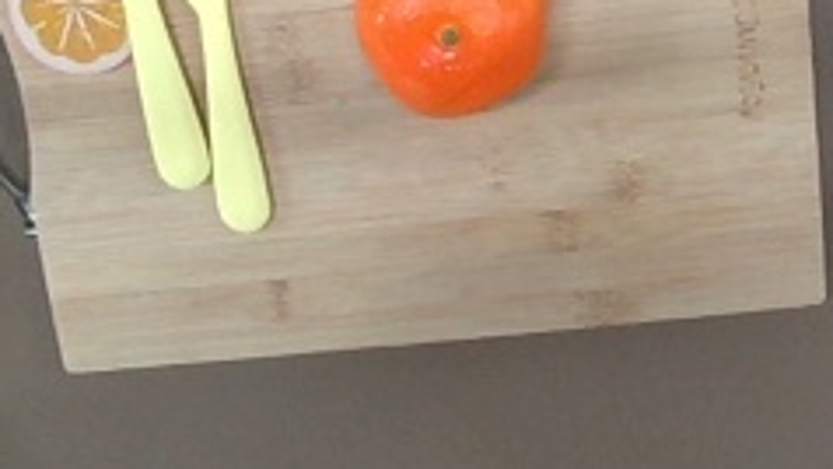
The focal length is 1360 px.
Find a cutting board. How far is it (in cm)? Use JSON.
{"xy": [649, 190], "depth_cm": 56.9}
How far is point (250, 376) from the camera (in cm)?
59.1
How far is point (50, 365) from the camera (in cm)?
58.7
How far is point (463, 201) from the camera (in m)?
0.567
